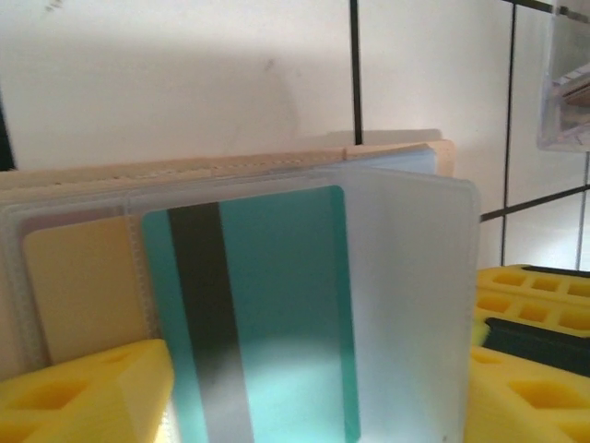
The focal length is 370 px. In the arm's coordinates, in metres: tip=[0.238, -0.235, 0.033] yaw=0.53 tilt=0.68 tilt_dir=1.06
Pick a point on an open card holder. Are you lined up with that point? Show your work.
Open card holder: at (92, 174)
Where the gripper would land, going straight down: (270, 336)
Error right in the image ≈ -0.042 m
Error up in the image ≈ 0.047 m
Image right, in the arm's axes = (cos(yaw), sin(yaw)) = (cos(0.53), sin(0.53)) = (0.863, 0.506)
Image up, in the arm's axes = (-sin(yaw), cos(yaw)) = (-0.506, 0.863)
Move = error right · image right + error up · image up = -0.042 · (0.863, 0.506) + 0.047 · (-0.506, 0.863) = (-0.060, 0.019) m
New position = tip + move = (0.238, -0.235) + (-0.060, 0.019) = (0.178, -0.216) m
Length of the move = √((-0.060)² + 0.019²) = 0.063 m
Lined up (within 0.02 m)? 0.063 ≥ 0.02, so no
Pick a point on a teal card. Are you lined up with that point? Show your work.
Teal card: at (277, 296)
Where the gripper would land, going straight down: (270, 336)
Error right in the image ≈ 0.001 m
Error up in the image ≈ 0.012 m
Image right, in the arm's axes = (cos(yaw), sin(yaw)) = (cos(0.53), sin(0.53)) = (0.863, 0.506)
Image up, in the arm's axes = (-sin(yaw), cos(yaw)) = (-0.506, 0.863)
Move = error right · image right + error up · image up = 0.001 · (0.863, 0.506) + 0.012 · (-0.506, 0.863) = (-0.005, 0.011) m
New position = tip + move = (0.238, -0.235) + (-0.005, 0.011) = (0.233, -0.224) m
Length of the move = √((-0.005)² + 0.011²) = 0.012 m
Lined up (within 0.02 m)? 0.012 < 0.02, so yes
